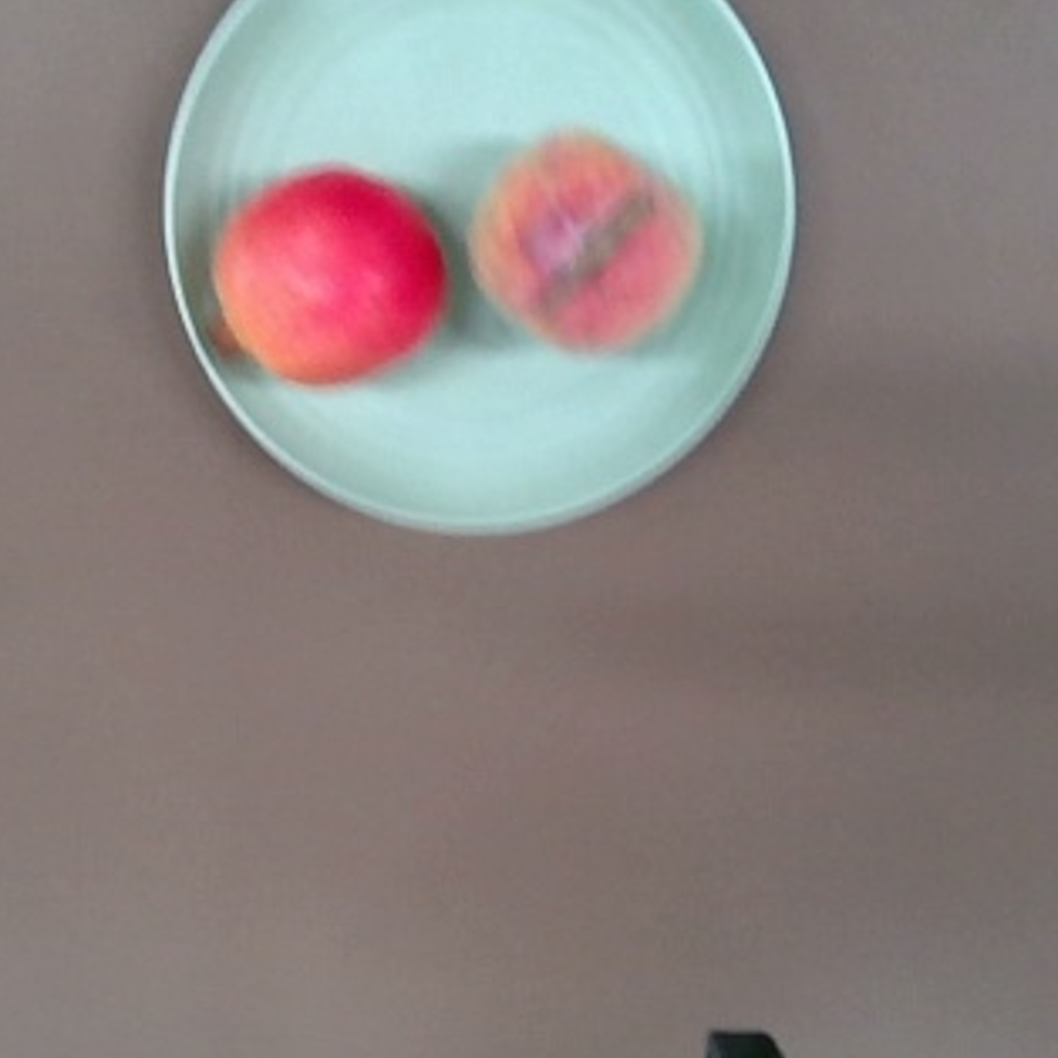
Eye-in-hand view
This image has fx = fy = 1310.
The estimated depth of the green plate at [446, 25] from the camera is 465 mm.
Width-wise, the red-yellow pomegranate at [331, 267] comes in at 79 mm.
